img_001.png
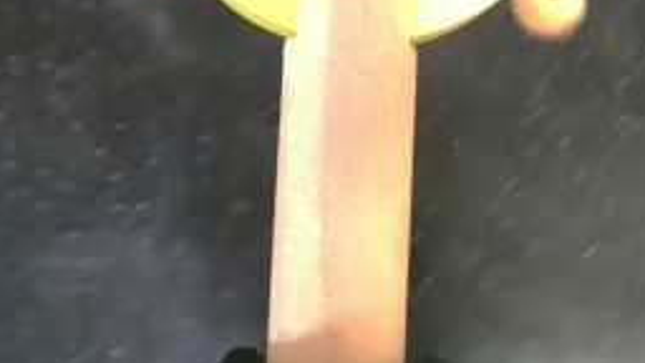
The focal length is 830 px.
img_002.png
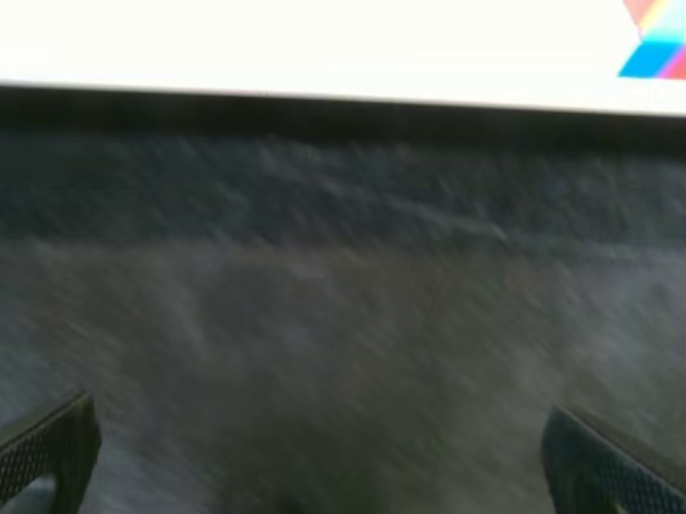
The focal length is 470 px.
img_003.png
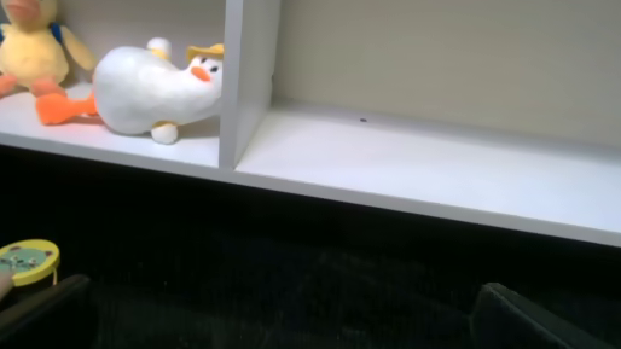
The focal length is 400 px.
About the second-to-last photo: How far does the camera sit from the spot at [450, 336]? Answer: The camera depth at the spot at [450, 336] is 253 mm.
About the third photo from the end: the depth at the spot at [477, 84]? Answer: The estimated depth of the spot at [477, 84] from the camera is 212 mm.
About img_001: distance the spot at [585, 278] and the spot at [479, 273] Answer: The segment joining the spot at [585, 278] and the spot at [479, 273] has a length of 26 mm.
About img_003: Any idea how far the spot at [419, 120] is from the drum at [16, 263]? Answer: The distance of the spot at [419, 120] from the drum at [16, 263] is about 412 mm.
